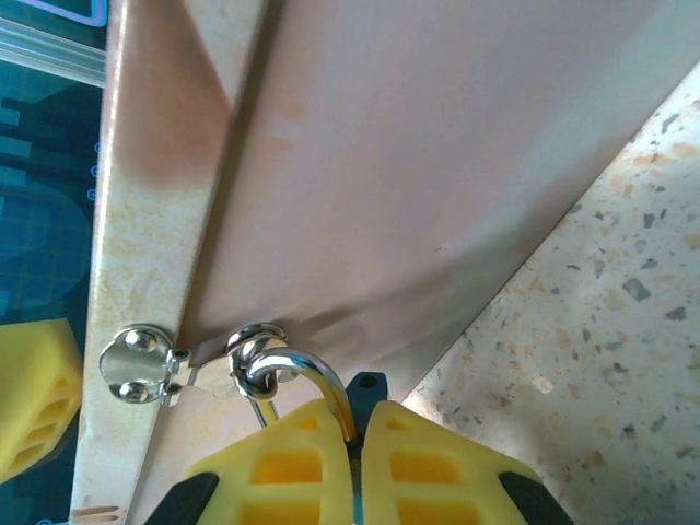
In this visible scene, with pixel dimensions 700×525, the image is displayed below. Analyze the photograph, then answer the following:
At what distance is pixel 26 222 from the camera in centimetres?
60.1

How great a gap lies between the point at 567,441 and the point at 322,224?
0.065m

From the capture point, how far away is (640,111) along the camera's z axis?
0.076 meters

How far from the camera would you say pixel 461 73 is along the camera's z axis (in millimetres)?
61

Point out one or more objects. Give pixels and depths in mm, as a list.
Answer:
- padlock (311, 371): 82 mm

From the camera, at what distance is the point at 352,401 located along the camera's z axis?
0.298 ft

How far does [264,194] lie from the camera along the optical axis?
66 millimetres

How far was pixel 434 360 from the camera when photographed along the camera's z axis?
0.121m

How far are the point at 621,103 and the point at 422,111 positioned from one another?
0.123ft

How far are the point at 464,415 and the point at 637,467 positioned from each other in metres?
0.042

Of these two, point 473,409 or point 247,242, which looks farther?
point 473,409

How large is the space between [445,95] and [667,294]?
51 millimetres

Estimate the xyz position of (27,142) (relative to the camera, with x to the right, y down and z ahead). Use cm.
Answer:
(-46.6, -17.9, 60.9)

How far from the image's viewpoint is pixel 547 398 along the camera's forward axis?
3.53 inches

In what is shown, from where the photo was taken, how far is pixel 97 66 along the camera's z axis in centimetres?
63.6

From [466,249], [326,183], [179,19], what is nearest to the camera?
[179,19]

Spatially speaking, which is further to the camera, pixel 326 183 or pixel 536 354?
pixel 536 354

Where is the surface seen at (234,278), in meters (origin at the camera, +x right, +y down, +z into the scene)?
(-0.021, 0.002, 0.077)
